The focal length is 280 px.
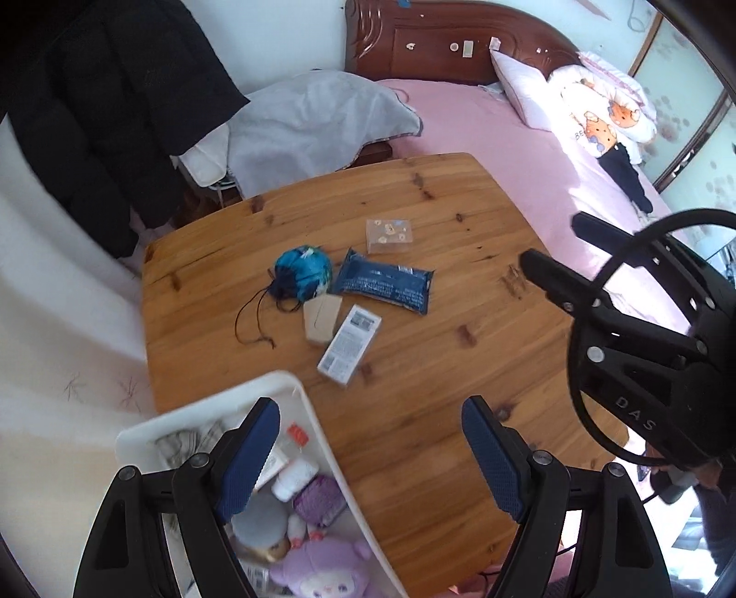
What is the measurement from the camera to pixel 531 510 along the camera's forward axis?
4.9 centimetres

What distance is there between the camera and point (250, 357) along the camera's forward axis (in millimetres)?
309

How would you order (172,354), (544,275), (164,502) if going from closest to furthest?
1. (164,502)
2. (544,275)
3. (172,354)

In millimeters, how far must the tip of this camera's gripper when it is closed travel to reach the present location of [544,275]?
117

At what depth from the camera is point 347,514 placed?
240 mm

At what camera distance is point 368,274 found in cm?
35.3

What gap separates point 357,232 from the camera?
1.343ft

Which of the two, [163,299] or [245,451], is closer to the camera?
[245,451]

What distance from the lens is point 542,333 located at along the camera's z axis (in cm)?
35.7

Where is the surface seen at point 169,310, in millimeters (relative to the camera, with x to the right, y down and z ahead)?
(-244, -3, 290)

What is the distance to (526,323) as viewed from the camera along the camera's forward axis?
0.362 m

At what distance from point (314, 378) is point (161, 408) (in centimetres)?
19.4

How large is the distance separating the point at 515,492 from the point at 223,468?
0.082m

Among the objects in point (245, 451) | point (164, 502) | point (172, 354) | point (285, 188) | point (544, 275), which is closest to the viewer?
point (164, 502)

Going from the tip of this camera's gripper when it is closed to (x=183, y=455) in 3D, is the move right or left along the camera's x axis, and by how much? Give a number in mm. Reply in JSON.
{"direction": "left", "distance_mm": 200}

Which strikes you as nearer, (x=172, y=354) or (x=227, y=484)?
(x=227, y=484)

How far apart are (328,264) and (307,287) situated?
1.63 inches

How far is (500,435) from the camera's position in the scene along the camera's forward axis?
0.245 feet

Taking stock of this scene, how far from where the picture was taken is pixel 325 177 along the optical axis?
42.7 centimetres

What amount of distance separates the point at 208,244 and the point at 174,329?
0.122 metres

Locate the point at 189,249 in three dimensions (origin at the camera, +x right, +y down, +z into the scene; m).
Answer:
(-0.237, -0.085, 0.320)

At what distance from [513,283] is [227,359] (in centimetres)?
40.3

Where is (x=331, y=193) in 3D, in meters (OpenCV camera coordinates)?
(-0.054, -0.189, 0.419)

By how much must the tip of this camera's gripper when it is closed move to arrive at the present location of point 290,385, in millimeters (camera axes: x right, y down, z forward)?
(-72, 34, 127)

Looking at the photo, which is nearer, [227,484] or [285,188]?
[227,484]

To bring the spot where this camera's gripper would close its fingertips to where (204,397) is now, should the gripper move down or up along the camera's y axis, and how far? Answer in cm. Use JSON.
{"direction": "down", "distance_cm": 6.1}

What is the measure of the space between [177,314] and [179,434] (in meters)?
0.143
